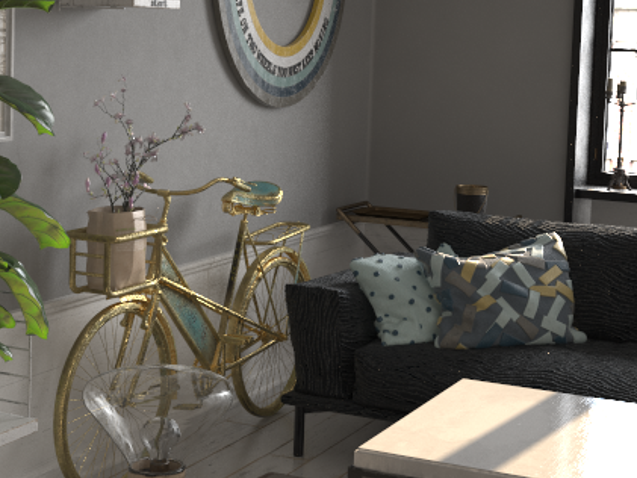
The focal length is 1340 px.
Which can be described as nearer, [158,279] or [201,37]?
[158,279]

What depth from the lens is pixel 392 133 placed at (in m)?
6.07

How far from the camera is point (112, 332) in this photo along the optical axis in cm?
404

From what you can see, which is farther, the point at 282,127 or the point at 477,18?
the point at 477,18

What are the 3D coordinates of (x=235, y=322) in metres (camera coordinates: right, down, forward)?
(-0.29, 0.29, 4.72)

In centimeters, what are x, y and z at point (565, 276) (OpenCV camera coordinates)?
(84, 12, 456)

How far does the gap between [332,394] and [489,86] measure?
193 cm

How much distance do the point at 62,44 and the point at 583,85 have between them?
256 centimetres

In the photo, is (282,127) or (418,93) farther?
(418,93)

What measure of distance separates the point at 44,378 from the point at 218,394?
24.1 inches

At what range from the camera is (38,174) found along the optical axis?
3954 mm

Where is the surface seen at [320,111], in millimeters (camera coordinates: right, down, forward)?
(7, -542, 5638)

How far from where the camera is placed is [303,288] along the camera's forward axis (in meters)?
4.50

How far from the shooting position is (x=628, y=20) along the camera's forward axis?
118ft

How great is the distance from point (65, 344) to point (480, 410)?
4.72 feet

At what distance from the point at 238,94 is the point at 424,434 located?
85.6 inches

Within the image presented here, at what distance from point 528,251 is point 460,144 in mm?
1417

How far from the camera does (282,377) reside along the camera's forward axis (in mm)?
5521

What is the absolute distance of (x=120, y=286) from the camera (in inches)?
157

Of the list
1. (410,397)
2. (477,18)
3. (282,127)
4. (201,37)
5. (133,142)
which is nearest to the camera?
(133,142)

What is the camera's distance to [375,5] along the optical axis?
6.03 meters

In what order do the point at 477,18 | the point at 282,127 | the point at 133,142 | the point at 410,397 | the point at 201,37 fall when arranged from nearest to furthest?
1. the point at 133,142
2. the point at 410,397
3. the point at 201,37
4. the point at 282,127
5. the point at 477,18

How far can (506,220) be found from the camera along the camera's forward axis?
4.84 meters
